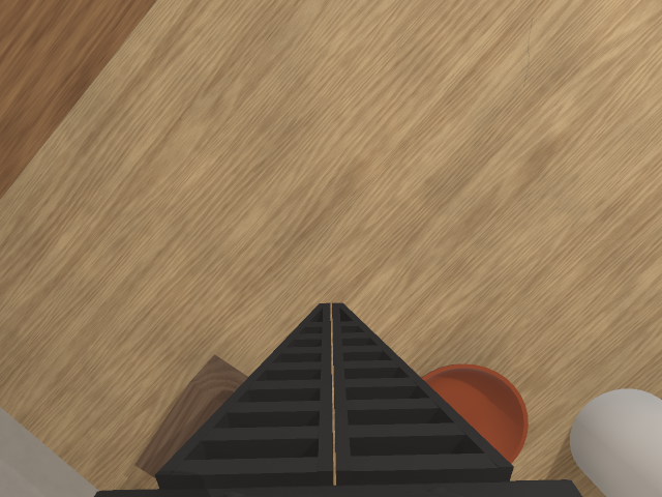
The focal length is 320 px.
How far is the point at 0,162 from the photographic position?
38.5 centimetres

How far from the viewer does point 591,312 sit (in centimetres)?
23.5

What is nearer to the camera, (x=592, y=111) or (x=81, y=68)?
(x=592, y=111)

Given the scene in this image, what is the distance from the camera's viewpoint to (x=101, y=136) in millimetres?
234

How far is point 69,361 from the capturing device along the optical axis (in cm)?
25.4

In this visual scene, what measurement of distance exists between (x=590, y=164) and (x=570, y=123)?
3.2 centimetres

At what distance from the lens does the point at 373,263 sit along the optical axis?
9.33 inches

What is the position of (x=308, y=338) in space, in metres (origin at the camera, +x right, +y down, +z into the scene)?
(-0.007, 0.028, 0.100)

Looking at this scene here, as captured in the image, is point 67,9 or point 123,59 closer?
point 123,59

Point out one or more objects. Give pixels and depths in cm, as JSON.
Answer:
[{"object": "bowl", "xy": [484, 404], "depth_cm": 24.2}]

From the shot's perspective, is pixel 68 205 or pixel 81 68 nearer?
pixel 68 205

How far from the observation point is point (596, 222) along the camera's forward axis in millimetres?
228

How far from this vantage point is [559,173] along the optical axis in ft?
0.740

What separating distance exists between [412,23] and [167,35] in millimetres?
172

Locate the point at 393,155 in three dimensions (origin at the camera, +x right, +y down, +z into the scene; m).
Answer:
(0.045, -0.067, 0.228)

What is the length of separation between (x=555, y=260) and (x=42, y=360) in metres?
0.405

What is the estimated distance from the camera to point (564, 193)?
0.744 ft

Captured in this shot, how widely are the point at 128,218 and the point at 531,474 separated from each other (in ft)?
1.218
